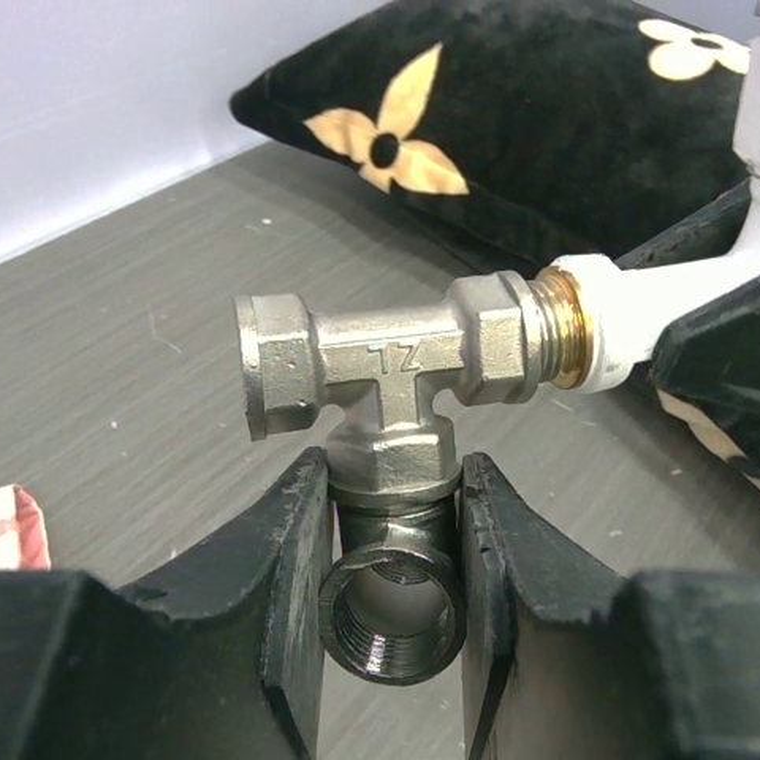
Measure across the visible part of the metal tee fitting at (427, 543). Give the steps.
Physical size ~ 6.9 cm
Opposite edges: (405, 307), (439, 671)
Apparent size = sqrt((439 - 405)**2 + (671 - 307)**2) = 366 px
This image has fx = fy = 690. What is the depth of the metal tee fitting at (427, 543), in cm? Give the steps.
Depth = focal length * physical size / apparent size = 690 * 6.9 / 366 = 13.0 cm
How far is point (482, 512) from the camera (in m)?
0.107
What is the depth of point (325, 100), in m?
0.599
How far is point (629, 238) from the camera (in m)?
0.503
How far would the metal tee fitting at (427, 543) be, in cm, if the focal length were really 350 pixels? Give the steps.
Depth = focal length * physical size / apparent size = 350 * 6.9 / 366 = 6.6 cm
